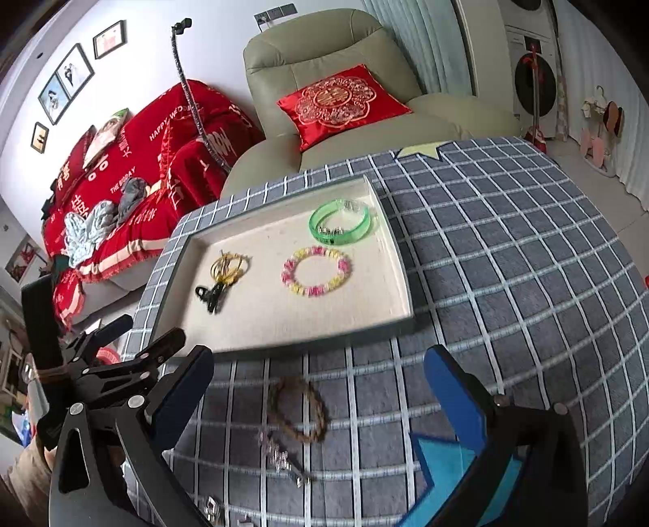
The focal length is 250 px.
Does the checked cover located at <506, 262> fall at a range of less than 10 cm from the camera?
nope
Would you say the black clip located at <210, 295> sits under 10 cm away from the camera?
nope
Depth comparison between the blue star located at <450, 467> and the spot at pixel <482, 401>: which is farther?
the blue star located at <450, 467>
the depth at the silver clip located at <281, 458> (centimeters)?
16.2 cm
